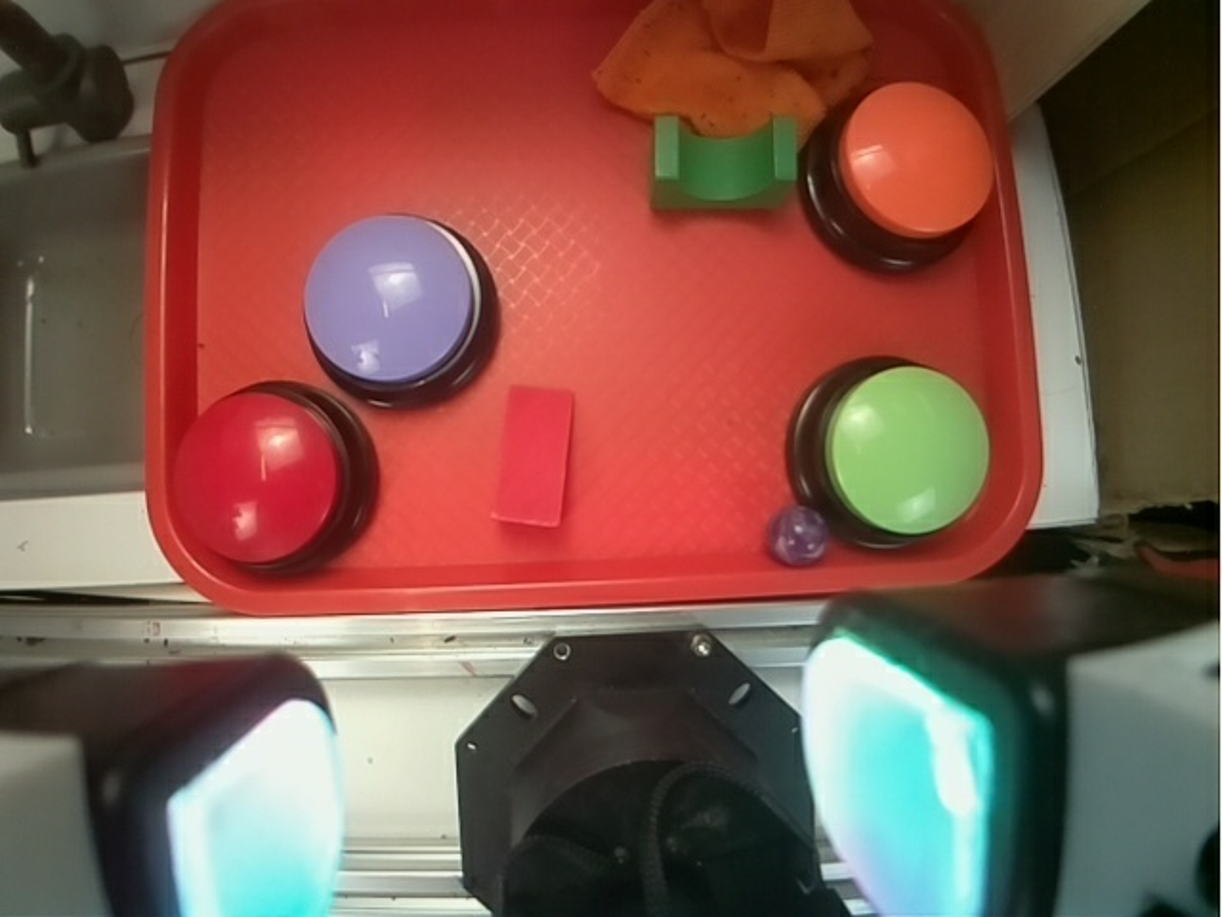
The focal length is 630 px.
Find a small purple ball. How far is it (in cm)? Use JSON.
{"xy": [800, 535], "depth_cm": 27.5}
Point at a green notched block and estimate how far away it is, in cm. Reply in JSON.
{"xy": [724, 163], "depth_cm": 28.1}
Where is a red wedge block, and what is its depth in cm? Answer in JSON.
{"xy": [533, 453], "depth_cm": 27.4}
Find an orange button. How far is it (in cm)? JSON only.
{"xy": [917, 163], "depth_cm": 26.6}
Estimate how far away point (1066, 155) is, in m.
0.299
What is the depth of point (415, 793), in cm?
27.7
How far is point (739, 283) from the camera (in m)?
0.294
